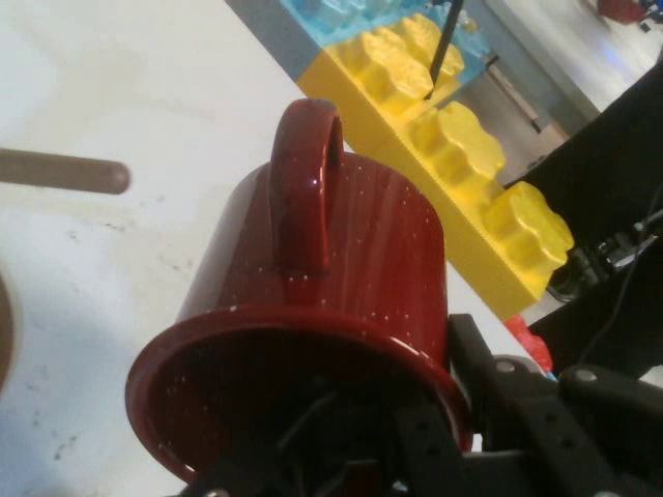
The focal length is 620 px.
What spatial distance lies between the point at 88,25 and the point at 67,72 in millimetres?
56

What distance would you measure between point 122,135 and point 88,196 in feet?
0.191

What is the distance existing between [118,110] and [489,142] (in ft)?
3.089

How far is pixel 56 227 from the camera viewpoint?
0.343 metres

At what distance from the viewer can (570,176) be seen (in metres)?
1.142

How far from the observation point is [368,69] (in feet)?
3.790

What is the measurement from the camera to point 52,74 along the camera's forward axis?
39.7cm

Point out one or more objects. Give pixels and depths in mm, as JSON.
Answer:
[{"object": "yellow blocks", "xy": [466, 165], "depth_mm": 1123}]

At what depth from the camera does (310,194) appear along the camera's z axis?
0.139 metres

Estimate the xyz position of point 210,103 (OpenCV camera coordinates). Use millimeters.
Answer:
(-92, -110, 476)

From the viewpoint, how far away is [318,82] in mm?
1181

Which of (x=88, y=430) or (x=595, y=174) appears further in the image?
(x=595, y=174)

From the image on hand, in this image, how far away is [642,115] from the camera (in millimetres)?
935

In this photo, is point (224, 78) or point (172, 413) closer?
point (172, 413)

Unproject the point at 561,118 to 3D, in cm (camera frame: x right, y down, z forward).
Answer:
(39.5, -22.3, 108.7)

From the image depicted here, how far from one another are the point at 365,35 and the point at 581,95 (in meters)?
0.401

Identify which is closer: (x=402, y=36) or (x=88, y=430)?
(x=88, y=430)

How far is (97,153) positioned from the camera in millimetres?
385
